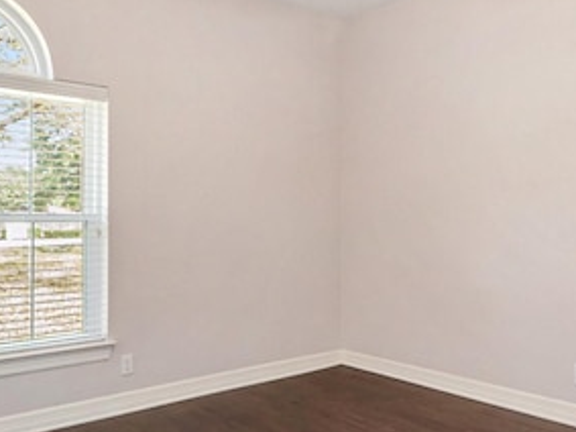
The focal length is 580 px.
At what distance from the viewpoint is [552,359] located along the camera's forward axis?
11.1ft

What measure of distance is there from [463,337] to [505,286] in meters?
0.49

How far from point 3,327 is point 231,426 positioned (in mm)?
1364

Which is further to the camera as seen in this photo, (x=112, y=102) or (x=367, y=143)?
(x=367, y=143)

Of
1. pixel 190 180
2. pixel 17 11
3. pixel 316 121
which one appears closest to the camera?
pixel 17 11

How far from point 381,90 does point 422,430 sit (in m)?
2.48

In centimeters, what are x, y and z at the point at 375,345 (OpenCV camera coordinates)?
(69, 101, 450)

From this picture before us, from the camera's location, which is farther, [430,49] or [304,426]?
[430,49]

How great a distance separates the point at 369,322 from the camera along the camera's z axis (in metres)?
4.56

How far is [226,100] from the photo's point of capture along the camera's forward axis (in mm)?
4089

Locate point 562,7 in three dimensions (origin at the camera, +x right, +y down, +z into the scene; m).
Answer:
(1.62, -1.22, 3.35)

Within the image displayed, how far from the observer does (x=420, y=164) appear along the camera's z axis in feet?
13.7

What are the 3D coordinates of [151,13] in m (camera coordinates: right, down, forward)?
(-0.85, -1.27, 3.71)

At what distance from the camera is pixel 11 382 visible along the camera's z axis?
10.6ft

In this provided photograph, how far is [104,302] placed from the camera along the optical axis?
11.7 ft

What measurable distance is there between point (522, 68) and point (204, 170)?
2.14 metres

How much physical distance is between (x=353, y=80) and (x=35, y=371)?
10.1ft

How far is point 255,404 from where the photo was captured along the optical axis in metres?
3.73

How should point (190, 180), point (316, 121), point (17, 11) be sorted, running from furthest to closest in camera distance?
point (316, 121) > point (190, 180) > point (17, 11)

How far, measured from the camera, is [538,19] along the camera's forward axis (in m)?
3.47

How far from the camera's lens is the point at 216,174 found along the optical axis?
4.03 metres

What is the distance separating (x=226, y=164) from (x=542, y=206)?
2084 mm

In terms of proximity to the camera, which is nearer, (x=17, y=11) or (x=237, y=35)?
(x=17, y=11)
